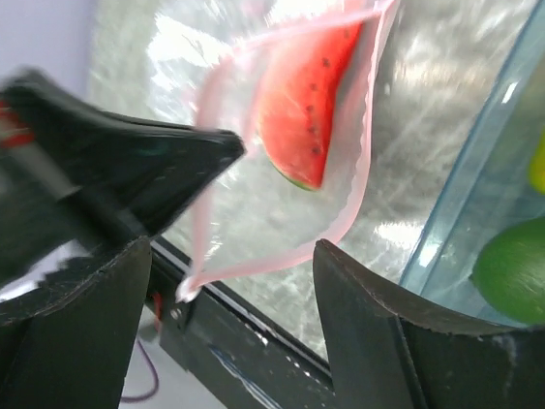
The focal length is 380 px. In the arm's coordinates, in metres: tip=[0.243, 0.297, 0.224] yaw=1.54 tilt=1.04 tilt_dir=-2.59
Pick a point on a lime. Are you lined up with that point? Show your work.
Lime: pixel (509, 267)
Going straight down, the gripper lands at: (420, 210)
Error right in the image ~ 0.069 m
Error up in the image ~ -0.024 m
Image right, in the arm's axes = (cos(yaw), sin(yaw)) = (cos(1.54), sin(1.54)) = (0.031, 1.000)
Image up, in the arm's axes = (-sin(yaw), cos(yaw)) = (-1.000, 0.031)
Move = error right * image right + error up * image up = 0.069 * (0.031, 1.000) + (-0.024) * (-1.000, 0.031) = (0.026, 0.068) m
Goal = tip + move = (0.243, 0.297) + (0.026, 0.068) = (0.269, 0.365) m
Length of the move = sqrt(0.026**2 + 0.068**2) = 0.073 m
Lined up (within 0.02 m)? 0.073 >= 0.02, so no
